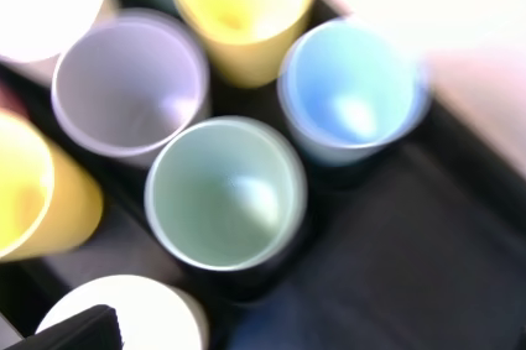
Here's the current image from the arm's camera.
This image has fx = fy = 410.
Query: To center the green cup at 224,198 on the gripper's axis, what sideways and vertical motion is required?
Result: 6.0 cm left and 4.9 cm down
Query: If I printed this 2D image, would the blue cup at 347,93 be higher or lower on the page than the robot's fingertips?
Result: higher
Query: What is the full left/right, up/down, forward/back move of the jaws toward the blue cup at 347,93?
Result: 1.7 cm right, 1.0 cm up and 18.3 cm forward
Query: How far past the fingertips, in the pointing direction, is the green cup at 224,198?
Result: 15.0 cm
